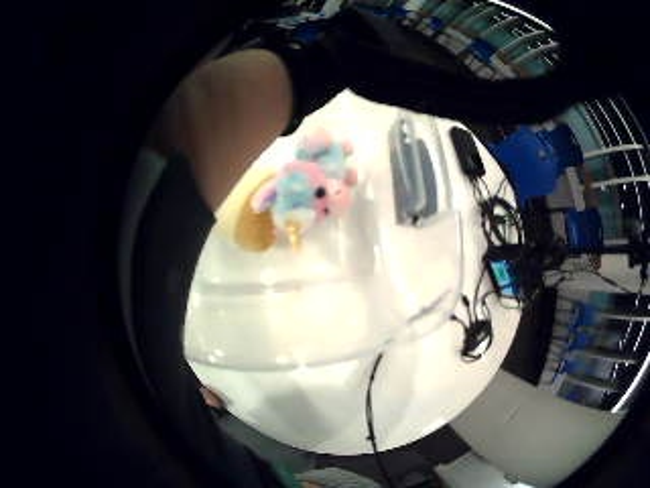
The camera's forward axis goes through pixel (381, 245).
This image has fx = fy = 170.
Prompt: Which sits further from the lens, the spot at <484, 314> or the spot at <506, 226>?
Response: The spot at <506, 226>

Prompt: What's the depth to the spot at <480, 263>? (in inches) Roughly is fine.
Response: 14 inches

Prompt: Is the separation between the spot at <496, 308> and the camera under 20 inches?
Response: Yep

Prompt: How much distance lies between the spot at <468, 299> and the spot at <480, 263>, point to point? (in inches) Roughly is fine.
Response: 4 inches

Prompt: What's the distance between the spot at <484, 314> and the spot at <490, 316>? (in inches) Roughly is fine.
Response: 1 inch

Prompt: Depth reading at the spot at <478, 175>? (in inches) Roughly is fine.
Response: 14 inches

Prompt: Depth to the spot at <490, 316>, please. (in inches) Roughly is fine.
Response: 13 inches

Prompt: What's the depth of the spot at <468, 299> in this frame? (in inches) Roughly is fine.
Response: 13 inches

